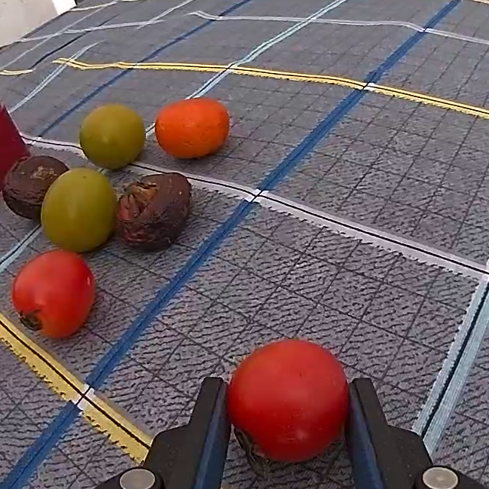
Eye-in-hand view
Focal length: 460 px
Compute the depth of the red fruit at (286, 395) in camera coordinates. 10.4 cm
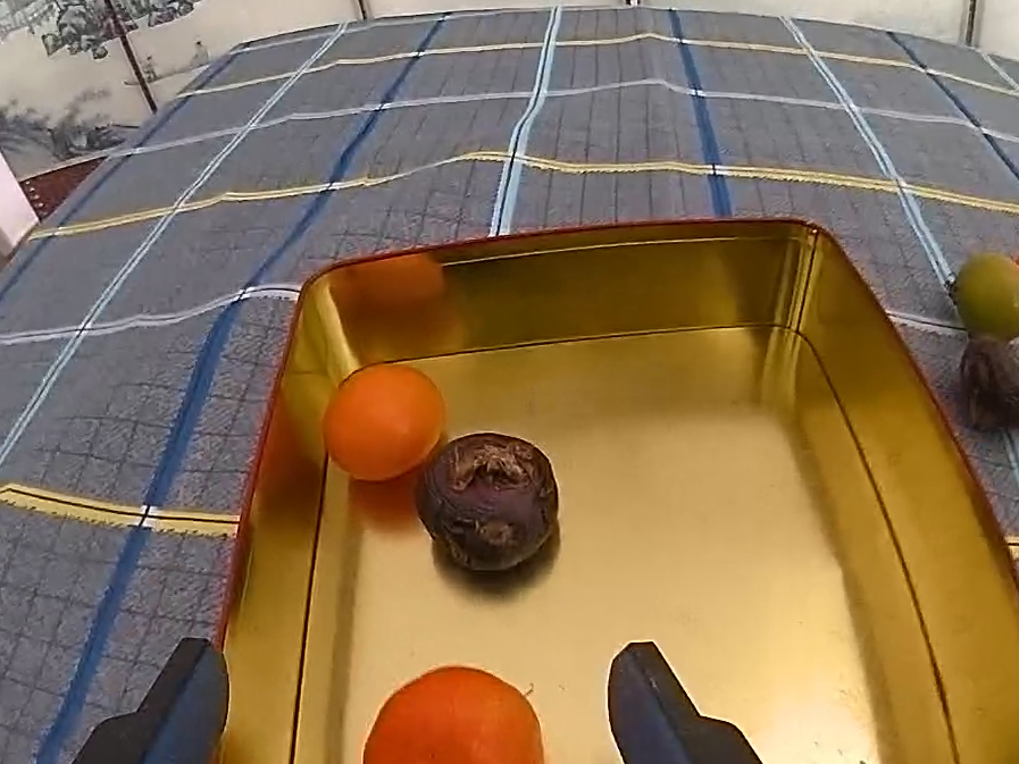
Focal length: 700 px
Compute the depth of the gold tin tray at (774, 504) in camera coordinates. 18.9 cm
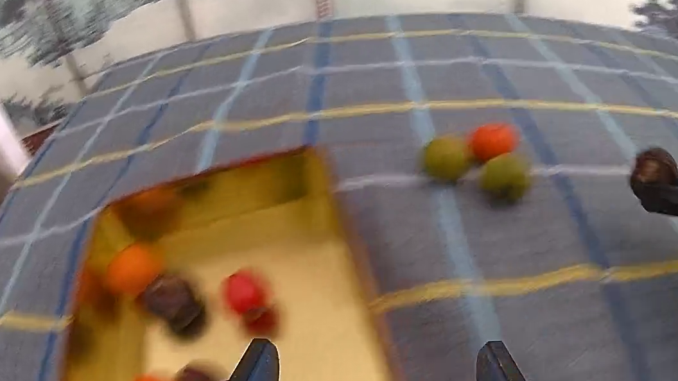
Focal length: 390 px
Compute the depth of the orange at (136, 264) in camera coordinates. 22.8 cm
